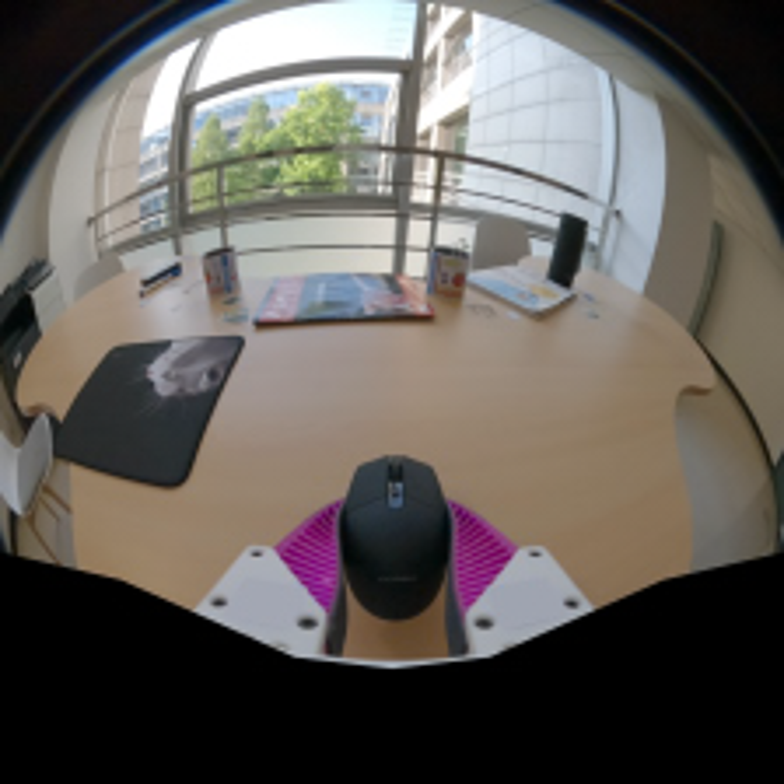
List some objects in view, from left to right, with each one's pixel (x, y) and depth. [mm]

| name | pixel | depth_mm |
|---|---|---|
| printed mug | [218, 267] | 476 |
| colorful book | [320, 295] | 499 |
| printed mug | [449, 271] | 501 |
| white chair | [498, 239] | 1322 |
| colorful book | [519, 288] | 603 |
| black cylindrical speaker | [565, 264] | 674 |

